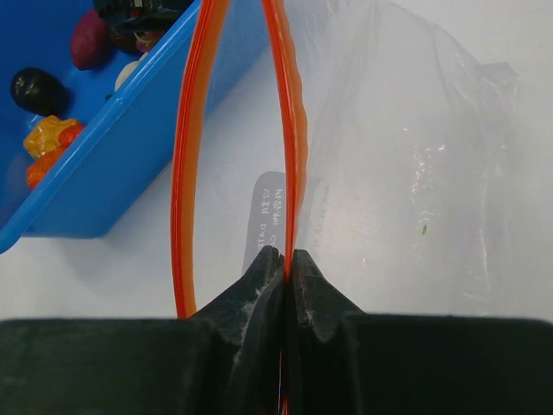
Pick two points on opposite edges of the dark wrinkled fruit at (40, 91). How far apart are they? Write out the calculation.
Real size ≈ 5.6 cm
Edges: (31, 111), (49, 74)
Apparent size = √((49 - 31)² + (111 - 74)²) = 41 px
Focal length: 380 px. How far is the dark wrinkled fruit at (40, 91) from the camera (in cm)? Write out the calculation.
Distance from the camera = focal length × real size / apparent size = 380 × 5.6 / 41 = 51.9 cm
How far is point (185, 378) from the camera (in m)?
0.04
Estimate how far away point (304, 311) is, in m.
0.09
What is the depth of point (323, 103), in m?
0.39
